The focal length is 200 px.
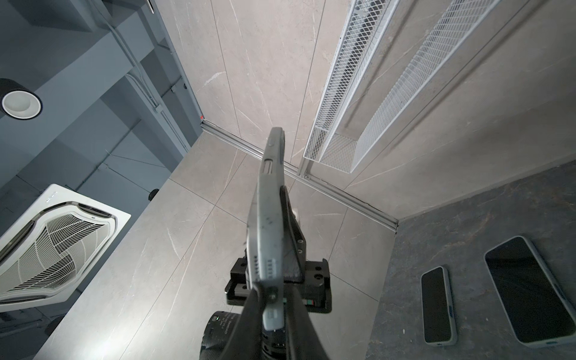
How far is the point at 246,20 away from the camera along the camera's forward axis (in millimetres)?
445

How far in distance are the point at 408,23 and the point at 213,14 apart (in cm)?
41.0

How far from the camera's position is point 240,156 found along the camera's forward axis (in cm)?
93.0

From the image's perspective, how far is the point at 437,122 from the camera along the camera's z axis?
42.6 centimetres

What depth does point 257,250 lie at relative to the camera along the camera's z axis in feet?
0.28

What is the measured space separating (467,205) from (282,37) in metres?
0.58

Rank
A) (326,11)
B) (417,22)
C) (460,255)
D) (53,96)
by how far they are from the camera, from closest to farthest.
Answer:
1. (417,22)
2. (326,11)
3. (460,255)
4. (53,96)

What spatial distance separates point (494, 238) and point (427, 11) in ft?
1.34

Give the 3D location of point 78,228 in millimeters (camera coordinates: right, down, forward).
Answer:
(-1754, 396, 1798)

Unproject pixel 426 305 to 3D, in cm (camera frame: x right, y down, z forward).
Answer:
(34.9, 26.9, 46.4)

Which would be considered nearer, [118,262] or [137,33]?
[118,262]

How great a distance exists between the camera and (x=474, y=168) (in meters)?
0.47

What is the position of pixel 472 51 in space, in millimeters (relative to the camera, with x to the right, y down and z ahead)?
(304, -187, 312)

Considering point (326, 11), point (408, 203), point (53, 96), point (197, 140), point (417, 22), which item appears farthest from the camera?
point (53, 96)

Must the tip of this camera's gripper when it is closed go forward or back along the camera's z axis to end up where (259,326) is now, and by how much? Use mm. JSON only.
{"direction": "back", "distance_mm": 22}

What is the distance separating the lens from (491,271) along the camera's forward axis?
363mm

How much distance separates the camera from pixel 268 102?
632 millimetres

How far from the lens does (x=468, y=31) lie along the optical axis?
0.21 m

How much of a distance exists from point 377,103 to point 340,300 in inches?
25.10

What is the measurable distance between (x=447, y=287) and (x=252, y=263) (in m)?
0.55

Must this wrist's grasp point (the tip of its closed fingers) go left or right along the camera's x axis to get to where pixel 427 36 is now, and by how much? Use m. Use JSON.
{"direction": "right", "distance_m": 0.245}

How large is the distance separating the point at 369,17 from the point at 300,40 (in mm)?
151

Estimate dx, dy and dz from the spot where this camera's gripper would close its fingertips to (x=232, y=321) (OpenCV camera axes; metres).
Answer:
(-0.050, 0.106, 0.144)

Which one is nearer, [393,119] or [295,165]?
[393,119]

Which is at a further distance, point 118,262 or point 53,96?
point 53,96

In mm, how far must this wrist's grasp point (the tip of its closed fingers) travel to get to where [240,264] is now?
134

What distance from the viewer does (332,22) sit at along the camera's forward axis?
0.37 m
